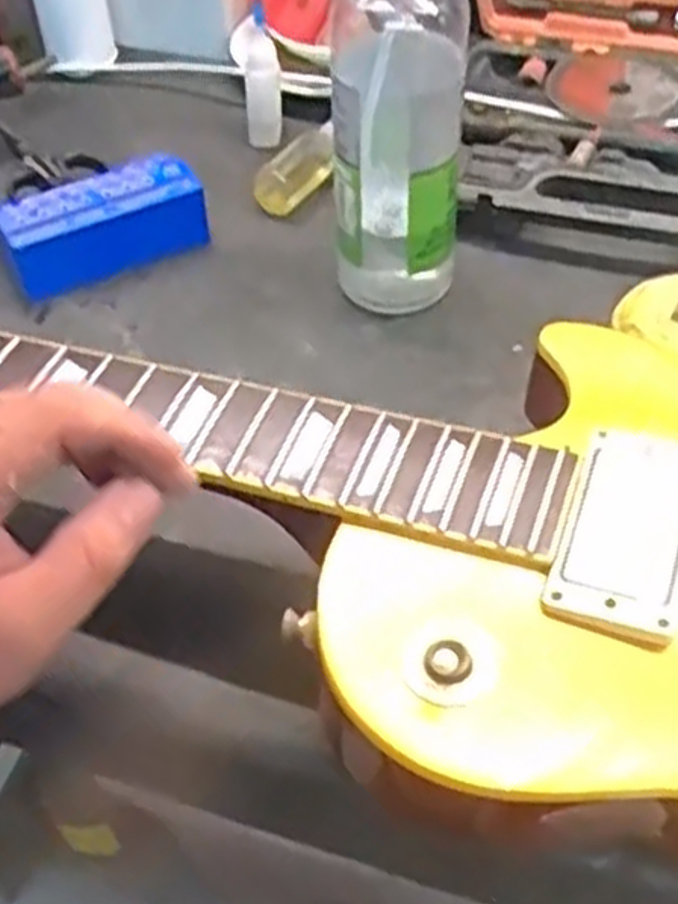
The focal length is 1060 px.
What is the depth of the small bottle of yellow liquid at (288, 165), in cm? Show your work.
Edges: (256, 203), (332, 135)
Real size ≈ 6.3 cm
Apparent size = √((332 − 256)² + (203 − 135)²) = 102 px
Depth = focal length × real size / apparent size = 1060 × 6.3 / 102 = 65.5 cm
